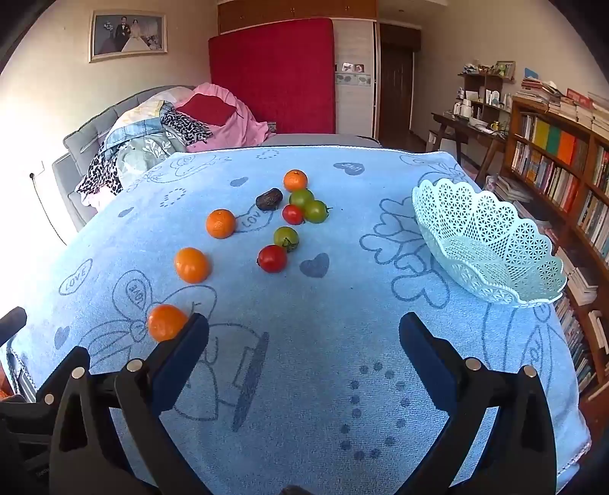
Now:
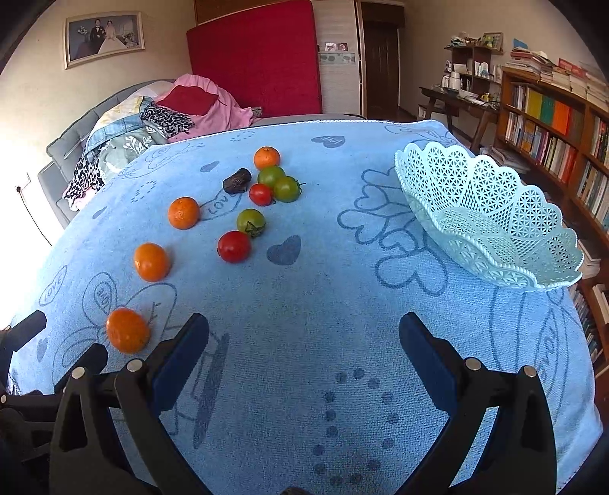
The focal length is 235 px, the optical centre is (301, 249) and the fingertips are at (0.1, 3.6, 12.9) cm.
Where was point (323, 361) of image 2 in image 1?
[349, 356]
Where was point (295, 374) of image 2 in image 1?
[325, 366]
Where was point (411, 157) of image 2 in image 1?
[425, 192]
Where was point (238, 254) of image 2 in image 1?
[276, 266]
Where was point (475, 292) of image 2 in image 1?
[471, 307]
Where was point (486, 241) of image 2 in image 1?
[483, 266]
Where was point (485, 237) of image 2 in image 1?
[482, 263]
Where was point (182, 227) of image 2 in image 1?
[219, 236]
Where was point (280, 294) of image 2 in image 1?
[313, 301]
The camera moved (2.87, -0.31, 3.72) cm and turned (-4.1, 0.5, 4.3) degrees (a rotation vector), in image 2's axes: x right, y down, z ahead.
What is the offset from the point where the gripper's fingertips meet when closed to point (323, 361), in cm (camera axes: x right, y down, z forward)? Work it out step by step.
Same point in image 1: (349, 356)
Lens distortion: too large to triangulate
Estimated depth ≈ 14.2 cm
Right of the camera ≈ 1.5 cm
Down from the camera ≈ 7.4 cm
From the fingertips = (right, down, depth) − fingertips = (1.5, 7.4, 14.2) − (0.1, 3.6, 12.9) = (1.4, 3.8, 1.3) cm
Between the fingers? no
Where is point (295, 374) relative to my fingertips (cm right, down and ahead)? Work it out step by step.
Same point in image 1: (325, 366)
Lens distortion: too large to triangulate
Estimated depth ≈ 13.7 cm
Right of the camera ≈ -0.4 cm
Down from the camera ≈ 8.1 cm
From the fingertips = (right, down, depth) − fingertips = (-0.4, 8.1, 13.7) − (0.1, 3.6, 12.9) = (-0.5, 4.5, 0.8) cm
Between the fingers? no
